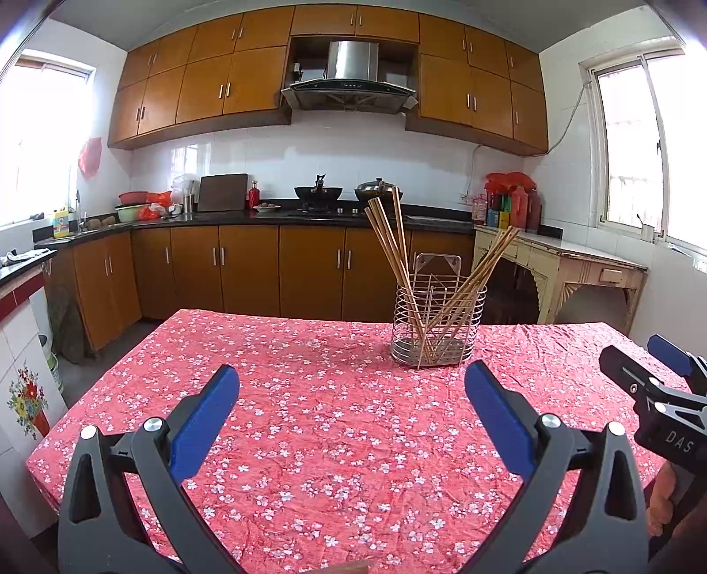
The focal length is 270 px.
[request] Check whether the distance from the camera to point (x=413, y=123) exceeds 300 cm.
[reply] No.
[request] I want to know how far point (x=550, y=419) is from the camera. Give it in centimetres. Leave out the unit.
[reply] 6.2
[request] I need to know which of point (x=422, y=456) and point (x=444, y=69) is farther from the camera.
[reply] point (x=444, y=69)
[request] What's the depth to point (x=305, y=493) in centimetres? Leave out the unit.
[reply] 19.3
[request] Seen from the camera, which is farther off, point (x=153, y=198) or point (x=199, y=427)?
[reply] point (x=153, y=198)
